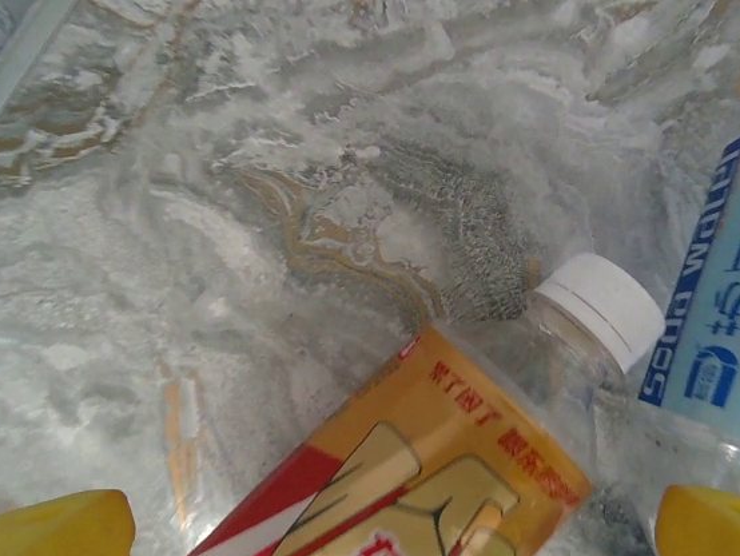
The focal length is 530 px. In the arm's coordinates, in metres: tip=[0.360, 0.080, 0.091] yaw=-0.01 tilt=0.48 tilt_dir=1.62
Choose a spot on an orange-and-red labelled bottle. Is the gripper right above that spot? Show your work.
Orange-and-red labelled bottle: at (392, 521)
Spot straight below the gripper: (394, 492)
Offset right in the picture ≈ 0.000 m
Offset up in the picture ≈ -0.006 m
Picture right, in the arm's axes = (cos(yaw), sin(yaw)) = (cos(-0.01), sin(-0.01)) = (1.000, -0.010)
Picture up, in the arm's axes = (-sin(yaw), cos(yaw)) = (0.010, 1.000)
Move = offset right × picture right + offset up × picture up = 0.000 × (1.000, -0.010) + (-0.006) × (0.010, 1.000) = (0.000, -0.006) m
Goal = tip + move = (0.360, 0.080) + (0.000, -0.006) = (0.360, 0.074) m
Length of the move = √(0.000² + (-0.006)²) = 0.006 m
Lined up (within 0.02 m)? 0.006 < 0.02, so yes
